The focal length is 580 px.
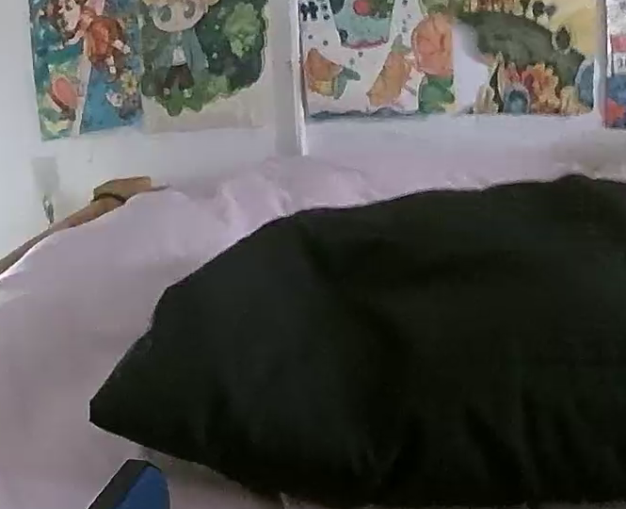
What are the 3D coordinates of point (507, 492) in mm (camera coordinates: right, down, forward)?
(81, 101, 221)

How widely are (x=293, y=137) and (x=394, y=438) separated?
2.848ft

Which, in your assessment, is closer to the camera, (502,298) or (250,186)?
(502,298)

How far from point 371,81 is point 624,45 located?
0.476m

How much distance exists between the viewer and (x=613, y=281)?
0.804 ft

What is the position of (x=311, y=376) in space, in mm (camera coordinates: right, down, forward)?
(-1, 52, 246)

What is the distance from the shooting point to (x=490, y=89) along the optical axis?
0.968 metres

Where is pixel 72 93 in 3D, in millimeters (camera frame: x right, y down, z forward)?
(-491, -324, 1063)

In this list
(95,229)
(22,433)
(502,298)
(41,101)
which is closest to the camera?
(502,298)

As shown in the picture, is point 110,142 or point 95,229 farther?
point 110,142

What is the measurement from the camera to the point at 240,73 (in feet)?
3.320

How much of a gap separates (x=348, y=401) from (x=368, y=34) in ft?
2.808

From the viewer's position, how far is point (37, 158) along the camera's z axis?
1.120 meters

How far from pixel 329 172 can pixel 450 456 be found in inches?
26.60

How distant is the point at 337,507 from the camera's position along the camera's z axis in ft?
0.827

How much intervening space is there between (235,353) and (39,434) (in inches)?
6.14

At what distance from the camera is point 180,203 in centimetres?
74.1

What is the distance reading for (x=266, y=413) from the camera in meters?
0.234

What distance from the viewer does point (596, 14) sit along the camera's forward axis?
89.2cm

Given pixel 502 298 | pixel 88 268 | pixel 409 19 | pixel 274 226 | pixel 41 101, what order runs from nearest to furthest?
pixel 502 298 → pixel 274 226 → pixel 88 268 → pixel 409 19 → pixel 41 101

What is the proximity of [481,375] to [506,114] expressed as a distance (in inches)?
33.80

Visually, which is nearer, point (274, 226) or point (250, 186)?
point (274, 226)

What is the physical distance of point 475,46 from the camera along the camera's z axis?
3.106 ft
